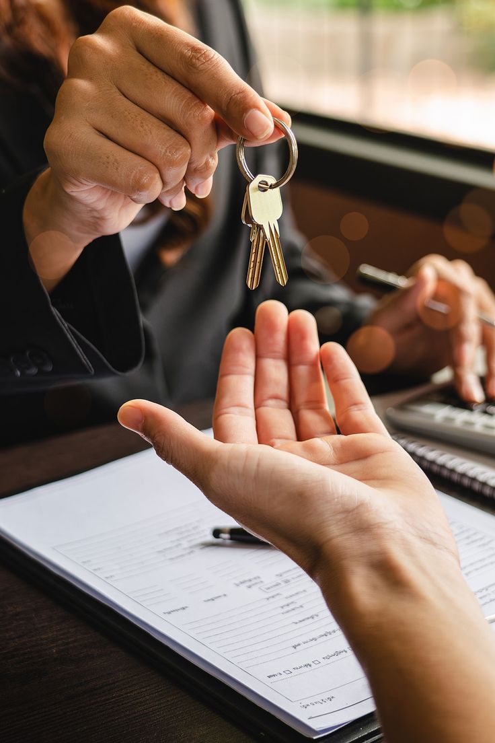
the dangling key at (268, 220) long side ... 5.7cm
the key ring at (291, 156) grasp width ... 3.0cm
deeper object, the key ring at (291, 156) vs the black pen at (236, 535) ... The black pen
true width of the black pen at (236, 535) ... 0.9cm
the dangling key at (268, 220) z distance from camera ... 56.1cm
